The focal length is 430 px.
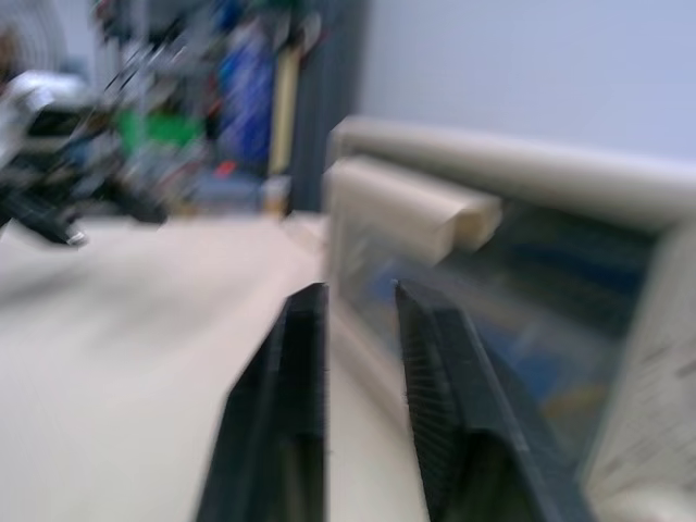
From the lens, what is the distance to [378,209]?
0.23 metres

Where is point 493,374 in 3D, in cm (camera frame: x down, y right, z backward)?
(1.7, 2.3, -6.4)

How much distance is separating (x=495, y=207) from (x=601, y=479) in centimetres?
12.6

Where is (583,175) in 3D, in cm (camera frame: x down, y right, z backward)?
(-3.2, 9.2, -16.2)

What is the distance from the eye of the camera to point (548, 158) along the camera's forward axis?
0.578ft

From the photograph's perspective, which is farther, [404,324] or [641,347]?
[641,347]

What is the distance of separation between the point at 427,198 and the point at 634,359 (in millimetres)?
104

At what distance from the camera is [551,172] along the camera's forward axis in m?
0.17

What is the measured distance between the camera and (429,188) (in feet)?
0.70

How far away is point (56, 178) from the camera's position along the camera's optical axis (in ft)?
1.10

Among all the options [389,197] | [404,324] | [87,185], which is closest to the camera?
[404,324]

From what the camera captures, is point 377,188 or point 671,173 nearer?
point 671,173

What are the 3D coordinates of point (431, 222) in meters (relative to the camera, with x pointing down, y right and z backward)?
(-0.016, 0.039, -0.188)

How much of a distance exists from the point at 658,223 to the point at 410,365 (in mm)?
122

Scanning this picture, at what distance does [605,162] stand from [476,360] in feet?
0.42

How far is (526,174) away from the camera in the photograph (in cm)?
18.9

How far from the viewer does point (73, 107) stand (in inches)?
12.95

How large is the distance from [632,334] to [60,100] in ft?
1.28

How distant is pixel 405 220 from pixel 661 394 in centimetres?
11.7

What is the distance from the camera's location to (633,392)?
6.19 inches

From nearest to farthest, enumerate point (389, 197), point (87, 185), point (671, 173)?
point (671, 173) → point (389, 197) → point (87, 185)

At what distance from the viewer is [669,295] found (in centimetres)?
14.2
